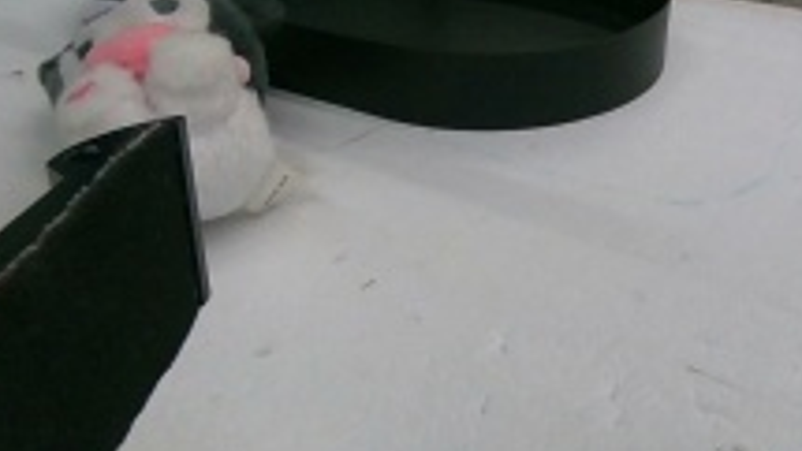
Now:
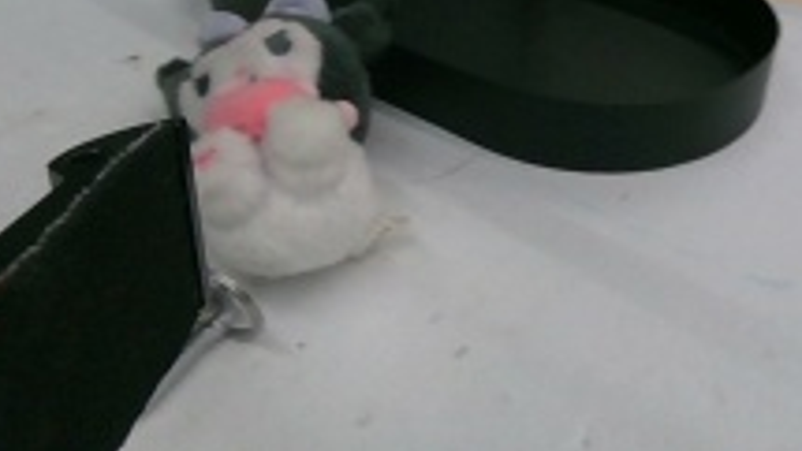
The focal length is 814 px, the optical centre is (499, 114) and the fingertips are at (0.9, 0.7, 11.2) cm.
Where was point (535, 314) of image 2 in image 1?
[445, 247]
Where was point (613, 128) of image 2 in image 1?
[519, 83]
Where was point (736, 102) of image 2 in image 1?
[635, 51]
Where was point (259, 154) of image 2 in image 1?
[142, 88]
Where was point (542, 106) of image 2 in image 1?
[445, 66]
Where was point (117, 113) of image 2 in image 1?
[0, 118]
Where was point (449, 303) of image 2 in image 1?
[354, 245]
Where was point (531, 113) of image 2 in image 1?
[433, 79]
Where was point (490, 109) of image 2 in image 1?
[392, 82]
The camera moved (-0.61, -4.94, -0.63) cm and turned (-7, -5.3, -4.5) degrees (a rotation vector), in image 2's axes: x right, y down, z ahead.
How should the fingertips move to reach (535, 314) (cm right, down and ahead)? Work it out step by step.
In image 1: (445, 247)
Lens distortion: small
With the camera's turn undone = (445, 247) rotated by (7, 5.3, 4.5) degrees = (514, 145)
Parallax in y = 145 - 314 = -169 px
Pixels from centre = 145 - 114 = 31 px
Depth = (focal length · move down - pixels from centre · move ahead) / parallax = (814 · (-4.94) - 31 · (-0.63)) / (-169) = (-4021.16 - (-19.53)) / (-169) = -4001.63 / (-169) = 23.7 cm
Right of the camera = (x - centre x) · depth / focal length = (535 - 499) · 23.7 / 814 = 1.0 cm
Down from the camera = (y - centre y) · depth / focal length = (314 - 114) · 23.7 / 814 = 5.8 cm
From the fingertips = (right, down, depth) - fingertips = (1.0, 5.8, 23.7) - (0.9, 0.7, 11.2) = (0.1, 5.1, 12.5) cm
Between the fingers? no
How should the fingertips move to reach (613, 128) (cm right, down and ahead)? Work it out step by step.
In image 1: (519, 83)
Lens distortion: small
With the camera's turn undone = (519, 83) rotated by (7, 5.3, 4.5) degrees = (602, -13)
Parallax in y = -13 - 128 = -141 px
Pixels from centre = -13 - 114 = -127 px
Depth = (focal length · move down - pixels from centre · move ahead) / parallax = (814 · (-4.94) - (-127) · (-0.63)) / (-141) = (-4021.16 - 80.01) / (-141) = -4101.17 / (-141) = 29.1 cm
Right of the camera = (x - centre x) · depth / focal length = (613 - 499) · 29.1 / 814 = 4.1 cm
Down from the camera = (y - centre y) · depth / focal length = (128 - 114) · 29.1 / 814 = 0.5 cm
From the fingertips = (right, down, depth) - fingertips = (4.1, 0.5, 29.1) - (0.9, 0.7, 11.2) = (3.2, -0.2, 17.9) cm
Between the fingers? no
